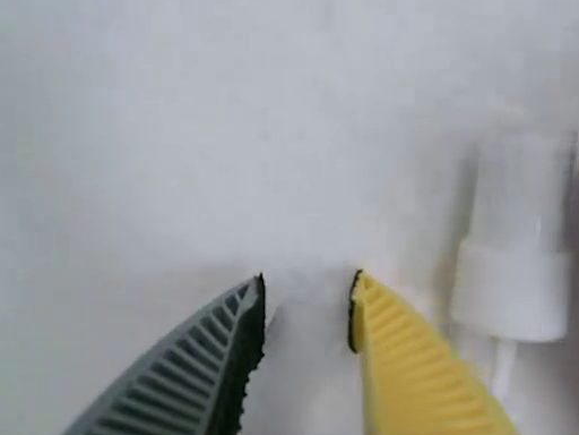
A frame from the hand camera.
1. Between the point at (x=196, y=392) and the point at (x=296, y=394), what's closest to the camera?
point at (x=196, y=392)
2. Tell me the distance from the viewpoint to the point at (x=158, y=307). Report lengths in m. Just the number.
0.148
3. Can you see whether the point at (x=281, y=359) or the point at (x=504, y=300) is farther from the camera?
point at (x=281, y=359)
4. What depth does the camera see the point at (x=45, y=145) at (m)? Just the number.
0.146
